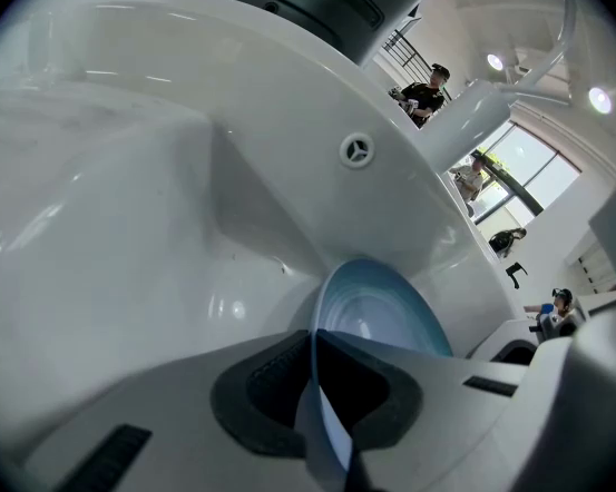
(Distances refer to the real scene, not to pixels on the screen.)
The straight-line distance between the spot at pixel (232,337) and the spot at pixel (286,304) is 0.056m.
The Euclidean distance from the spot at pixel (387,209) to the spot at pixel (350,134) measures 0.084m.
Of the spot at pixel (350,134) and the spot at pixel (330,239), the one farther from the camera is the spot at pixel (330,239).
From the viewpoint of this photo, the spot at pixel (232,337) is 0.110m away.
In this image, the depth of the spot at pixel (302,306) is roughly 0.160m.
